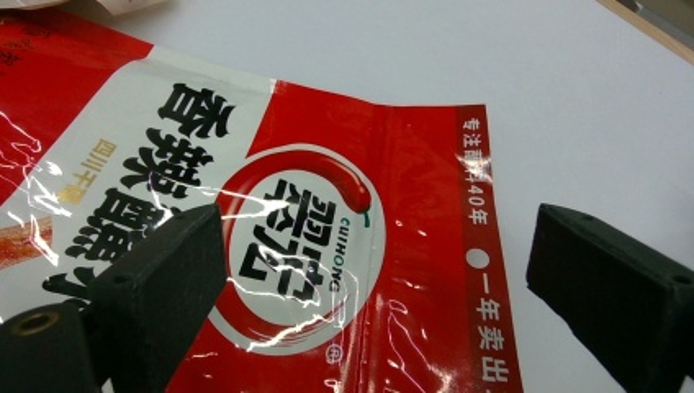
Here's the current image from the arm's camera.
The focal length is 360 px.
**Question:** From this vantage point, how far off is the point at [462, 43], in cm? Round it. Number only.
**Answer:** 23

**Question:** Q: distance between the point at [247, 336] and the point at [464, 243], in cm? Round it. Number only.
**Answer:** 8

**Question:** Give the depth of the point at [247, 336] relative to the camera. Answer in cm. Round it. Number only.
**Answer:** 11

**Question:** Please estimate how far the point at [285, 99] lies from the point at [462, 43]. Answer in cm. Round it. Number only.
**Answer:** 13

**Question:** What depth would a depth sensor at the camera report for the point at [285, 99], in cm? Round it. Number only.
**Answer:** 17

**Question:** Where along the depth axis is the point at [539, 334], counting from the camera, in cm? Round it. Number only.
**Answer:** 14

